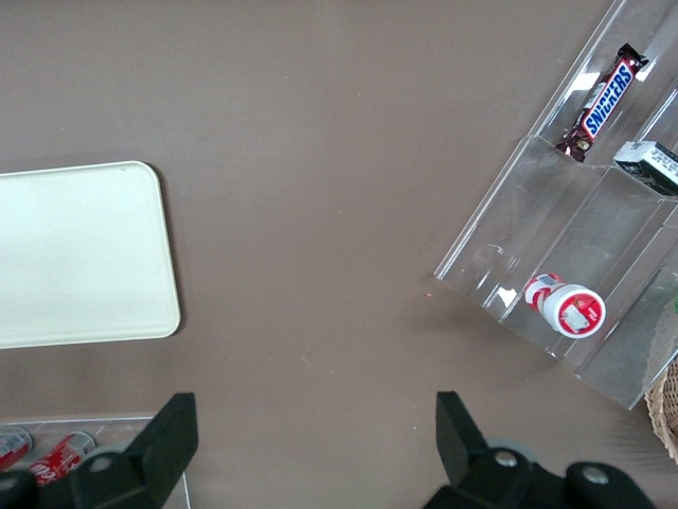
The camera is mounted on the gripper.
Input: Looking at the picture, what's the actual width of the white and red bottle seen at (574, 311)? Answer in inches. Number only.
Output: 1.8
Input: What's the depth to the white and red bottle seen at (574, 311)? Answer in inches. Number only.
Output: 15.8
